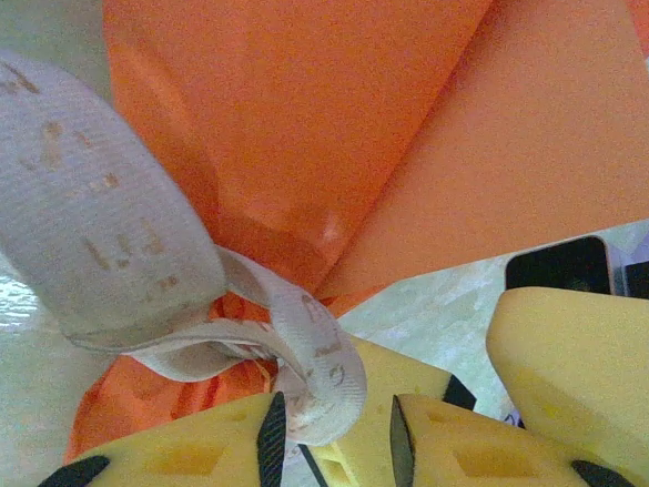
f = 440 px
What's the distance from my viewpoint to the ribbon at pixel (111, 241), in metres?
Roughly 0.061 metres from the viewpoint.
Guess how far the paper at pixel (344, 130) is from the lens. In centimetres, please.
8.4 centimetres, roughly.
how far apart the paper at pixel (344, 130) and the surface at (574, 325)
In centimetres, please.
roughly 5.2 centimetres
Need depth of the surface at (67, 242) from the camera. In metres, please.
Maybe 0.057 metres.
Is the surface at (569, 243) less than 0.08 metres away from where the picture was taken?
No.
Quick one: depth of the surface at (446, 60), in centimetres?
Roughly 8.0 centimetres from the viewpoint.
